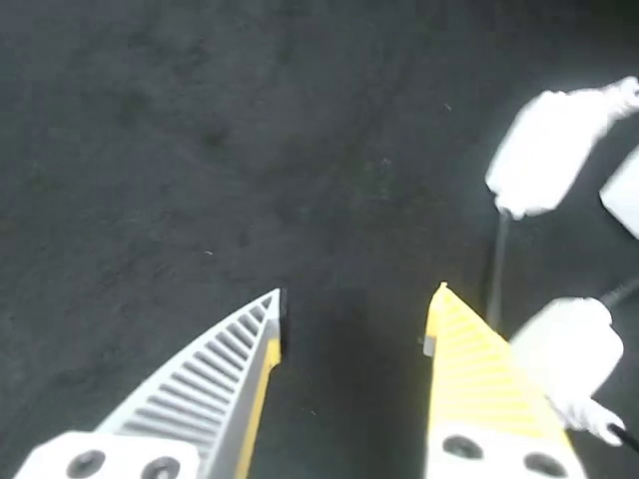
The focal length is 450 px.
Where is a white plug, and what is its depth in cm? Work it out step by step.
Pixel: (542, 154)
Edge pixels: (523, 106), (585, 159)
Apparent size = √((585 - 523)² + (159 - 106)²) = 82 px
True size ≈ 3.6 cm
Depth = focal length × true size / apparent size = 450 × 3.6 / 82 = 19.8 cm
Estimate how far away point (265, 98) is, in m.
0.197
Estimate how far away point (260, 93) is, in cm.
19.7
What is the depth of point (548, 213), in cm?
21.0
